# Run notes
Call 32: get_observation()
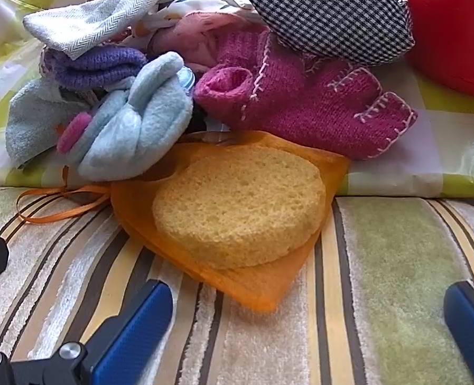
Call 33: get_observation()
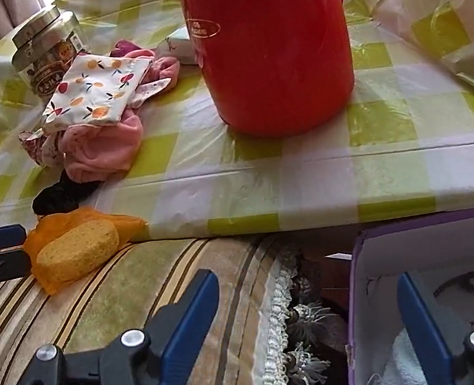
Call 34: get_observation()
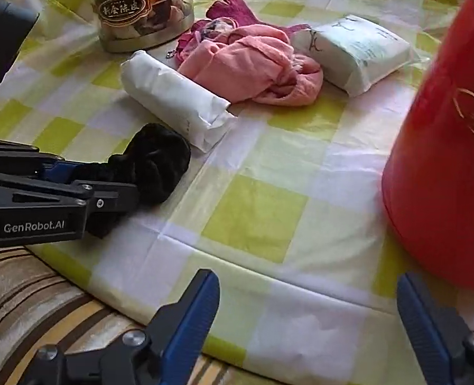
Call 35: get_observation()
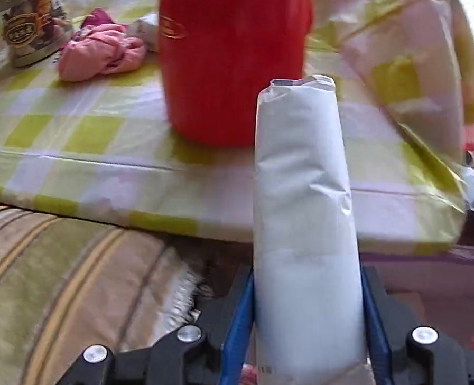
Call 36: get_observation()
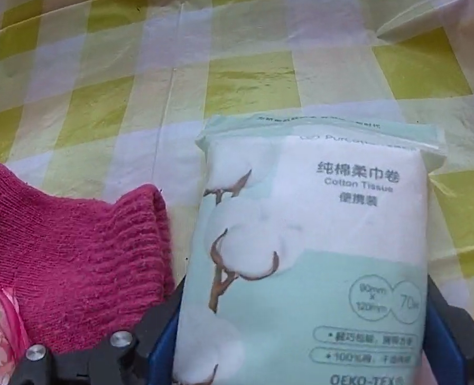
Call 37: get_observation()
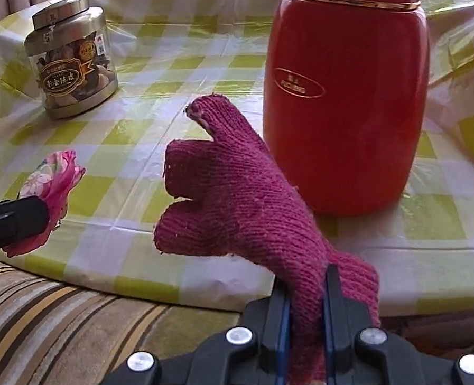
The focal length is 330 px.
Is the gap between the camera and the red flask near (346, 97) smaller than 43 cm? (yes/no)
yes
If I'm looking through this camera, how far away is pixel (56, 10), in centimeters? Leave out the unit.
35.2
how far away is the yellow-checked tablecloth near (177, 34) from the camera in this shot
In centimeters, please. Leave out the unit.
59.3
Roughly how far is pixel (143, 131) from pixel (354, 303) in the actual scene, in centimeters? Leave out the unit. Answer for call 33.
28.3
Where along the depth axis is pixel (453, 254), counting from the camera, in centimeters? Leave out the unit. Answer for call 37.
21.1
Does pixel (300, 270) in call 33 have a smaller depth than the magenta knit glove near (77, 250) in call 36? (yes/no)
no
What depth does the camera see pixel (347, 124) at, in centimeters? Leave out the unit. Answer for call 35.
30.3
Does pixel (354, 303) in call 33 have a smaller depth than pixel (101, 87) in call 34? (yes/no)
yes
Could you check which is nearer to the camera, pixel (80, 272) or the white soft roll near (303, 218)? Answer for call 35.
white soft roll near (303, 218)
